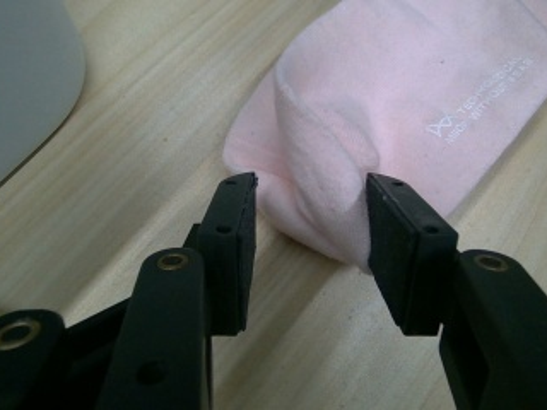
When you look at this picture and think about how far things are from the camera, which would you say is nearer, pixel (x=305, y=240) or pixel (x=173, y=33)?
Pixel (x=305, y=240)
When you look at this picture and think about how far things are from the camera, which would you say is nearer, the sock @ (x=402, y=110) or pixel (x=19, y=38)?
Pixel (x=19, y=38)
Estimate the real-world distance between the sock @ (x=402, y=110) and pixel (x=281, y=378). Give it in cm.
9.4 centimeters
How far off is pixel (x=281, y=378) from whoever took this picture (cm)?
11.5 centimeters
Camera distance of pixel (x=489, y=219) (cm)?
13.2 centimeters
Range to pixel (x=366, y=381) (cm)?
11.6 centimeters
